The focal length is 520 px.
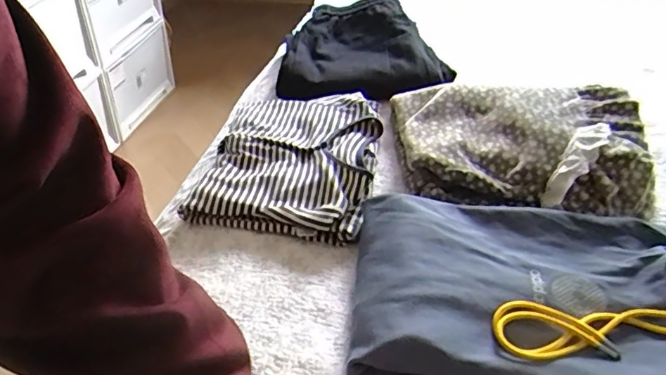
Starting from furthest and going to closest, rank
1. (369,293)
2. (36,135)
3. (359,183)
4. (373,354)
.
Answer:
(359,183) > (369,293) > (373,354) > (36,135)

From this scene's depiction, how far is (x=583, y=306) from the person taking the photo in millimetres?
506

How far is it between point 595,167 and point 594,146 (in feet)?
0.107

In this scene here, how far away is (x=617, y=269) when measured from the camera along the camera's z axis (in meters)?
0.538

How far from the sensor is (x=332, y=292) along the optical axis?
54.5 cm

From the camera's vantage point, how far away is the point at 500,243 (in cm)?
56.8

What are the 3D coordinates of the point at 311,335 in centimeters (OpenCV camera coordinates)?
(-2.2, 14.3, 50.0)

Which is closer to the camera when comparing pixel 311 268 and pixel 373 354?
pixel 373 354

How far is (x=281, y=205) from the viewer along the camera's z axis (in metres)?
0.612

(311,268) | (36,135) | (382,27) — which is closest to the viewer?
(36,135)

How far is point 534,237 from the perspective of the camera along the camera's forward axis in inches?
22.66

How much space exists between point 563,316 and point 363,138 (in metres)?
0.341

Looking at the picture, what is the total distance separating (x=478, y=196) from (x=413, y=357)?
23.6 cm

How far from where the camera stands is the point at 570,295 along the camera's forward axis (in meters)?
0.514

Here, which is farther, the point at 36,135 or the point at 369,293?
the point at 369,293

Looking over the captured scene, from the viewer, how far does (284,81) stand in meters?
0.872

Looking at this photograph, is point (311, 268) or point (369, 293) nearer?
point (369, 293)

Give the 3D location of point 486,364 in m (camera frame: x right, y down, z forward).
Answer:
(0.124, 0.146, 0.448)

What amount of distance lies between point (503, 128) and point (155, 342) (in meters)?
0.553

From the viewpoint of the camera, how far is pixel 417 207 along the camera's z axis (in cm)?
58.1

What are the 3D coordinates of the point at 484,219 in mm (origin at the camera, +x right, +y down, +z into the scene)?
(158, 35, 588)

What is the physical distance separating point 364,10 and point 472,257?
0.622 m

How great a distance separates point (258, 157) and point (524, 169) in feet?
1.058
